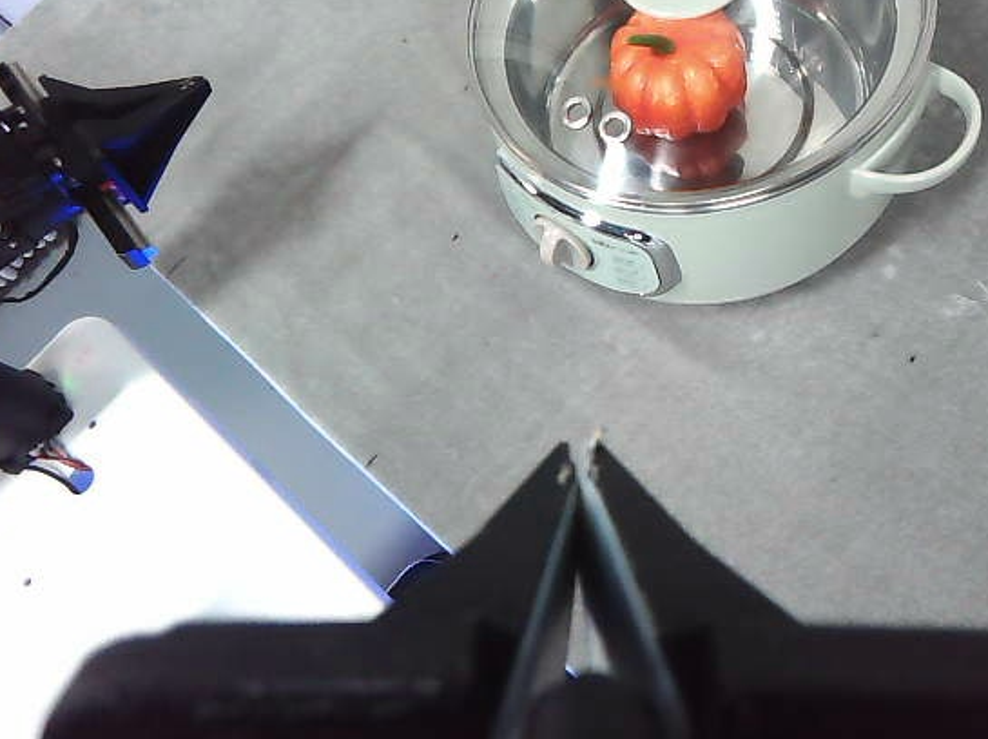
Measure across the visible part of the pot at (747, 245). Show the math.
Actual size ≈ 25.0 cm
Edge pixels: (474, 88), (972, 88)
Apparent size = 972 - 474 = 498 px
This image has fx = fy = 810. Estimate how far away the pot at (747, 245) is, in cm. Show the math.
Depth = focal length · actual size / apparent size = 810 · 25.0 / 498 = 40.7 cm
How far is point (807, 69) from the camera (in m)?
0.512
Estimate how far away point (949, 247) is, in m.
0.493
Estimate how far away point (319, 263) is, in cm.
57.4
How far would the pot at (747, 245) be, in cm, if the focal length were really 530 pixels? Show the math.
Depth = focal length · actual size / apparent size = 530 · 25.0 / 498 = 26.6 cm
